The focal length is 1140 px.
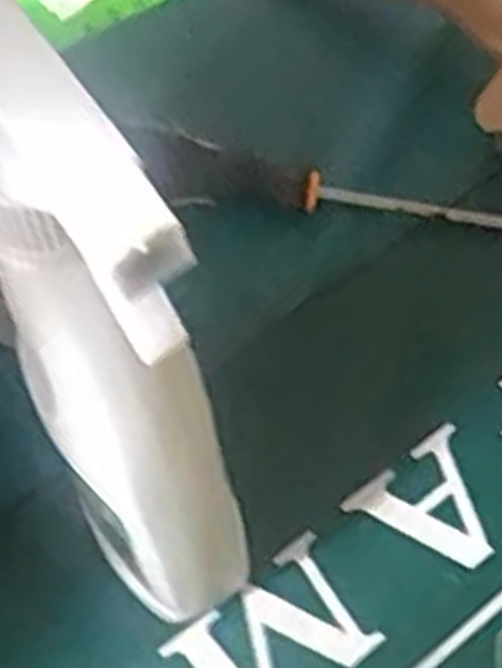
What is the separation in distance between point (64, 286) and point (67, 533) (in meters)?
0.208

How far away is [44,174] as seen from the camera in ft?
0.669

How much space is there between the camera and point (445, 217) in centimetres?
48.4

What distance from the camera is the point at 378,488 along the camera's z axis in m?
0.436

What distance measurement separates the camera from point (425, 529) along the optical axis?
0.429 meters

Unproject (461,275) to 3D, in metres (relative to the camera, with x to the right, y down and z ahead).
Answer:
(0.090, -0.025, 0.483)

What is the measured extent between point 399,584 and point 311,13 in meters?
0.283

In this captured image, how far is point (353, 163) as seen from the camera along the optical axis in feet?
1.862

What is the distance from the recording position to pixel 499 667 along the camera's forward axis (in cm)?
40.5

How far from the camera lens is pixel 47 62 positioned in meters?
0.204

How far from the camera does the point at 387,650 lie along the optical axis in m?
0.410

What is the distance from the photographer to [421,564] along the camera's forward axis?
424 mm

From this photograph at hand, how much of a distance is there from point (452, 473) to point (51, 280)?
229 mm

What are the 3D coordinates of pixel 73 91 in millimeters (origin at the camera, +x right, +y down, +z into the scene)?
(-31, -43, 201)

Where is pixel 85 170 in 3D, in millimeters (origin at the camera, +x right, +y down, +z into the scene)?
(-28, -28, 196)

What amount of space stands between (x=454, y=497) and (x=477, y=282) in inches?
3.89
